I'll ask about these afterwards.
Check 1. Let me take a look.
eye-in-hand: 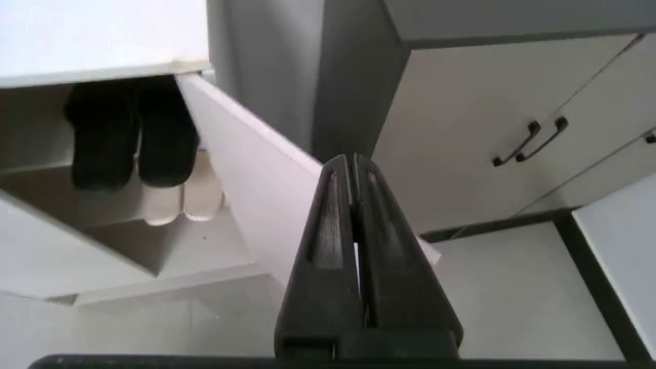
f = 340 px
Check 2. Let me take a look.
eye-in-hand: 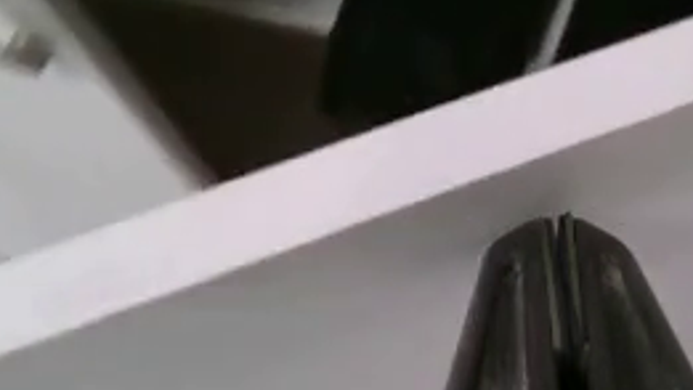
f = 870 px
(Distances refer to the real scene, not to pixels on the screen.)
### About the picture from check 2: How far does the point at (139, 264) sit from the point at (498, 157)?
Approx. 68 millimeters

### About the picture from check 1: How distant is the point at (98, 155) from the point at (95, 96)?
Approx. 95 millimeters

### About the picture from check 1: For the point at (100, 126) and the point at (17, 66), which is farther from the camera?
The point at (100, 126)

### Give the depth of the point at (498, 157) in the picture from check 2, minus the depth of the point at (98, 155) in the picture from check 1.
-315 millimeters

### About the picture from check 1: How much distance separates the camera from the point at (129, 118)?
Approx. 495 millimeters

